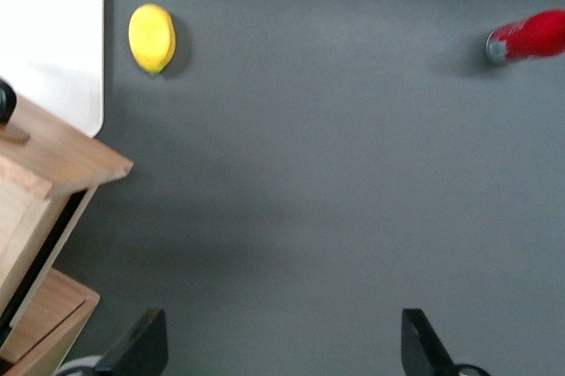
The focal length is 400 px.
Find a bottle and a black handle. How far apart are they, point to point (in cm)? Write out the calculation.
Bottle: at (543, 35), depth ~ 43.6 cm
Black handle: at (5, 103), depth ~ 30.7 cm
Difference in the image plane ~ 50.4 cm
Depth difference = 43.6 - 30.7 = 12.9 cm
Straight-line distance = sqrt(difference in the image plane**2 + depth difference**2) = sqrt(50.4**2 + 12.9**2) = 52.0 cm
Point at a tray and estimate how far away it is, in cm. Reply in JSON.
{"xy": [35, 11], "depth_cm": 53.9}
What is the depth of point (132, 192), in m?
0.595
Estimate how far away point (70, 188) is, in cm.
31.5
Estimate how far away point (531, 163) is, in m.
0.602
